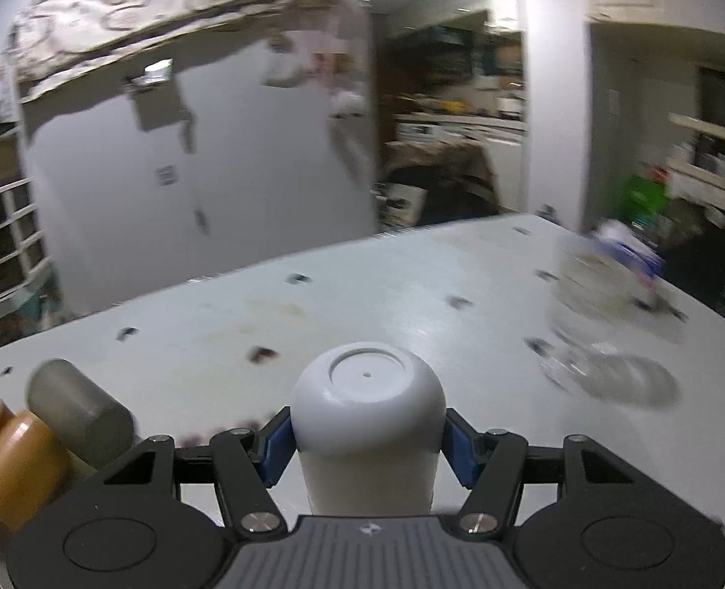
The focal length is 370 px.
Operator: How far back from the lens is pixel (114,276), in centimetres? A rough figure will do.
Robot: 100 centimetres
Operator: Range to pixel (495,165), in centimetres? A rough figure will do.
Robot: 204 centimetres
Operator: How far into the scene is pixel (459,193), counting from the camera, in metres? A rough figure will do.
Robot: 1.28 metres
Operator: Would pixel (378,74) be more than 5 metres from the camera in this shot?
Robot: No
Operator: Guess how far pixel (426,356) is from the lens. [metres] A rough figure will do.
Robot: 0.34 metres
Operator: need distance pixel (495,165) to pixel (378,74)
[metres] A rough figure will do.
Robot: 1.66 metres
